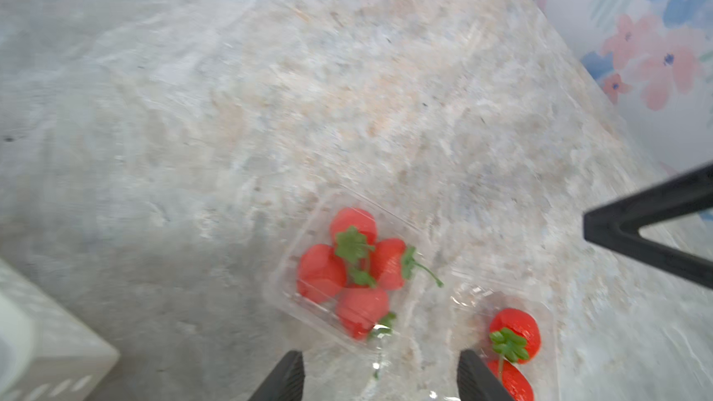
> With 6 centimeters more along my pointing direction, would I still be short of the white basket at pixel (52,359)?
nope
> The red strawberry at pixel (320,269) — how far ahead of the fingertips along the approach axis (centimeters)? Roughly is fine.
10
> How far to the side of the end effector does the white basket at pixel (52,359) lie (centimeters)? Roughly is fine. Positive means right.
-16
> how far up or down should you move the gripper, in its own frame, to line up on the white basket at pixel (52,359) (centimeters)? Roughly is fine. Count up as positive.
-4
> Am I to the right of the red strawberry at pixel (320,269), meaning I should slide left?
yep
